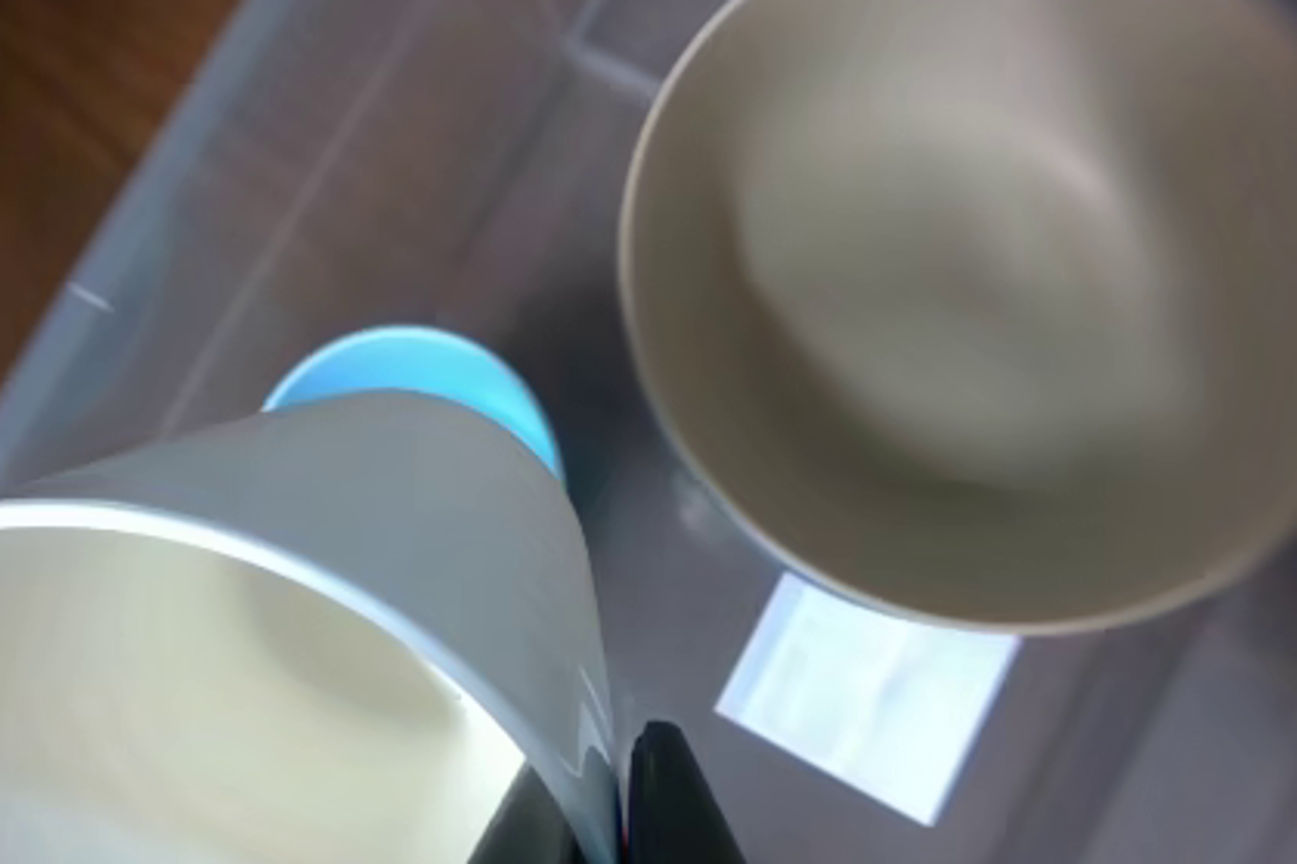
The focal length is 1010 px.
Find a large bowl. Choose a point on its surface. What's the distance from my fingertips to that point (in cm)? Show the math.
Where the fingertips would meet: pixel (598, 807), depth ≈ 9.5 cm
Large bowl: pixel (1013, 221), depth ≈ 28.4 cm
Ahead = object depth - fingertip depth = 28.4 - 9.5 = 18.9 cm
Right of the fingertips ≈ 11.7 cm
Down from the fingertips ≈ -9.6 cm
Straight-line distance = √(ahead² + right² + down²) = √(18.9² + 11.7² + (-9.6)²) = 24.2 cm
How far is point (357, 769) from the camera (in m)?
0.149
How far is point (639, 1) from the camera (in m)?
0.337
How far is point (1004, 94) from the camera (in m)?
0.268
